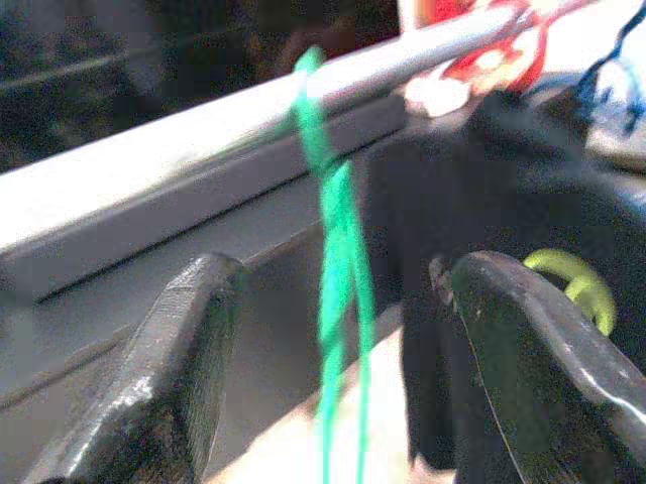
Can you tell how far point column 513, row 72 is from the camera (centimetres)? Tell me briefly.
The z-distance from the camera to point column 513, row 72 is 96.8 cm.

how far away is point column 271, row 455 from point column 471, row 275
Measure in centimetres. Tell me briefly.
distance from point column 471, row 275 to point column 271, row 455 is roughly 92.8 cm

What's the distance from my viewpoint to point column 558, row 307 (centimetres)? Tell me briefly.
The depth of point column 558, row 307 is 6.9 cm.

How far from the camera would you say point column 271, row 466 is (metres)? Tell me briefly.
The z-distance from the camera to point column 271, row 466 is 0.865 m.

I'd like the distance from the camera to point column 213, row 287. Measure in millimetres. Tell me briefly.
The estimated depth of point column 213, row 287 from the camera is 76 mm.

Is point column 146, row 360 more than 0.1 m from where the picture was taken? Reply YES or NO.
NO

